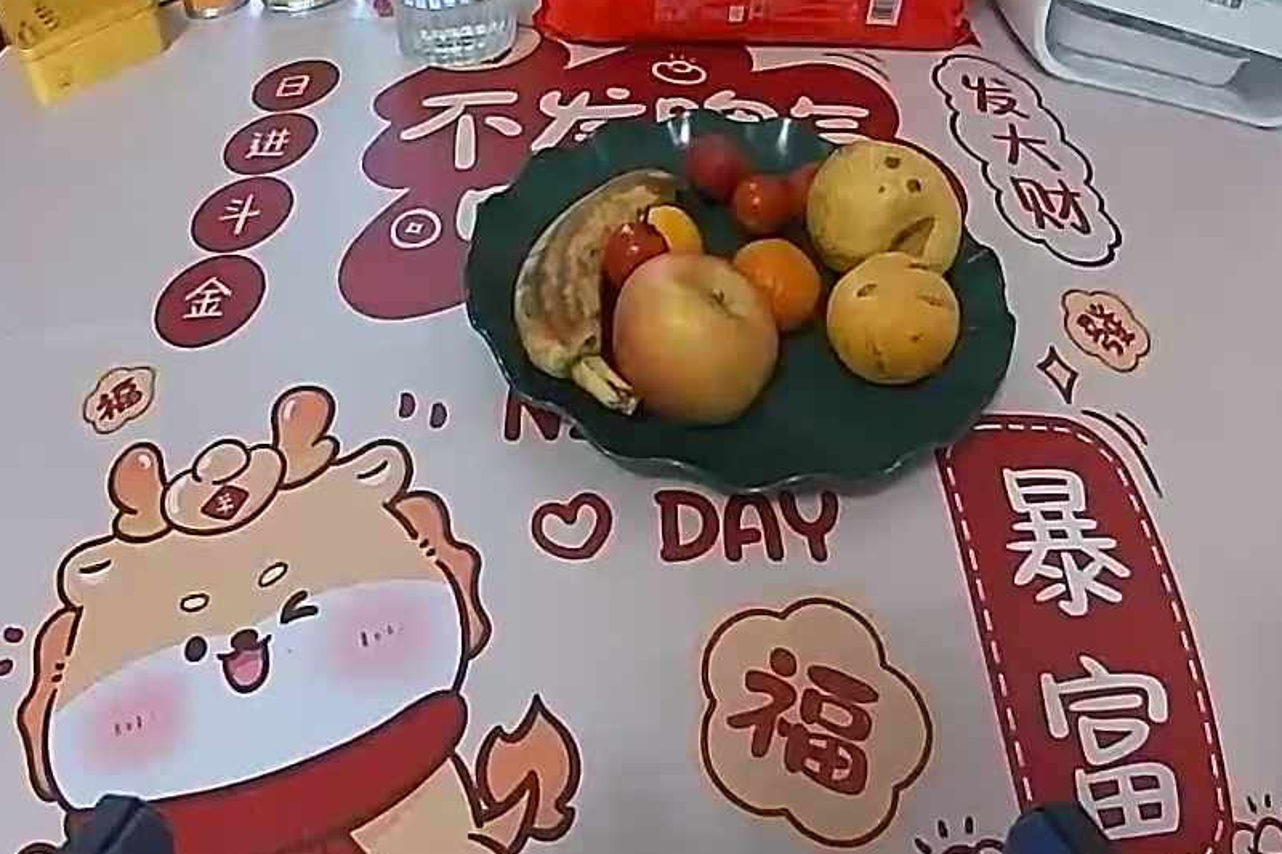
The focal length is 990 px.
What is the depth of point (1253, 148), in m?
0.542
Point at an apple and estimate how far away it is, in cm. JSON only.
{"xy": [694, 335], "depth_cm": 34.4}
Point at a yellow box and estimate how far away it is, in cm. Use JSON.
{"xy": [80, 16], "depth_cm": 54.7}
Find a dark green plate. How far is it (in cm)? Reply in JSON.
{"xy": [819, 422], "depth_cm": 38.5}
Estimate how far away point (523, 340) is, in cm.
38.1
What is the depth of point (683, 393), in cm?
35.3
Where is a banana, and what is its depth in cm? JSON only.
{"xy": [561, 269], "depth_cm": 38.6}
